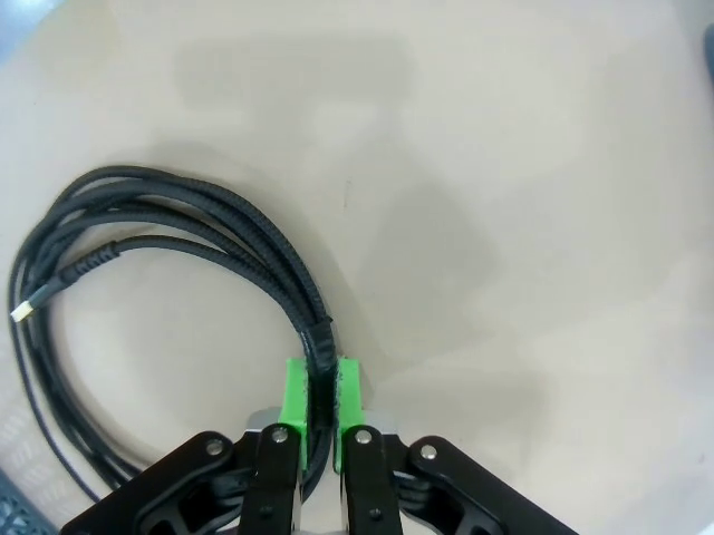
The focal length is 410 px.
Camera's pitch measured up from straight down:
18 degrees
